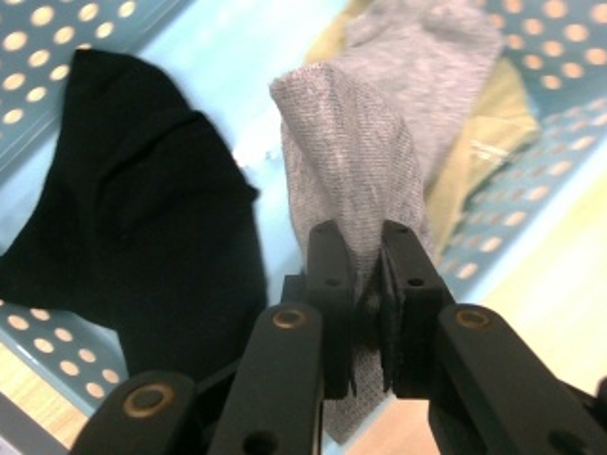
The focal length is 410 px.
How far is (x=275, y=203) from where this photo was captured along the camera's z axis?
22.9 cm

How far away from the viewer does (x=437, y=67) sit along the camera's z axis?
0.213 metres

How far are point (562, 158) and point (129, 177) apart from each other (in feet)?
0.658

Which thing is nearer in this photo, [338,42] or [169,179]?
[169,179]

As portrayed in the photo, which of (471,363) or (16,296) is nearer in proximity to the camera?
(471,363)

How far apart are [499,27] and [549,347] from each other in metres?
0.188

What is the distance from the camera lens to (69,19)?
184mm

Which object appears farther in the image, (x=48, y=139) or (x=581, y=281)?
(x=581, y=281)

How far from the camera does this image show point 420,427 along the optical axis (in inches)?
9.37

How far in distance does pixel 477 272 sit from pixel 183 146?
147 millimetres

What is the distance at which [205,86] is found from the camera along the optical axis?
0.226m

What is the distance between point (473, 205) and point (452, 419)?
0.161m

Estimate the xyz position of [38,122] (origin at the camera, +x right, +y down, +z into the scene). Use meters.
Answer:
(-0.135, -0.054, 0.214)

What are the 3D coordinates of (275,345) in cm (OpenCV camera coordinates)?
(-0.4, 1.9, 6.6)

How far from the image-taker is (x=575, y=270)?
0.802 ft

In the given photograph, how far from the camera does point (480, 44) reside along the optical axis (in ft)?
0.674

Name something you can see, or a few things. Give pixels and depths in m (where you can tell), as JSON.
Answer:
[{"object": "black sock", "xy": [133, 228], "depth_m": 0.208}, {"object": "grey sock", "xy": [348, 165]}, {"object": "yellowish cloth", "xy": [488, 124], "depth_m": 0.209}]

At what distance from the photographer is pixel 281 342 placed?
0.218ft
